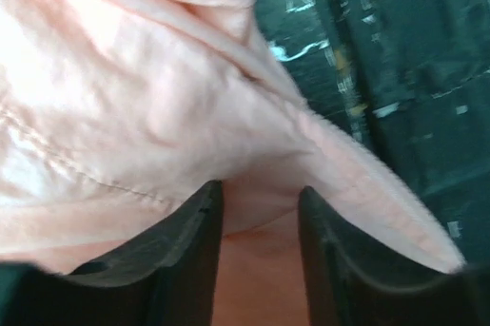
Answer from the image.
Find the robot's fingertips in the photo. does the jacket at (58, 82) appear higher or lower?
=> The jacket at (58, 82) is higher in the photo.
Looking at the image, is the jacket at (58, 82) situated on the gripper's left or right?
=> Left, that's it.
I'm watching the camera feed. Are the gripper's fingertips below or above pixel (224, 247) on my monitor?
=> In the image, the gripper's fingertips are above pixel (224, 247).
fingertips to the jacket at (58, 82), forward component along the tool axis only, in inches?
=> The jacket at (58, 82): 0.7 in.
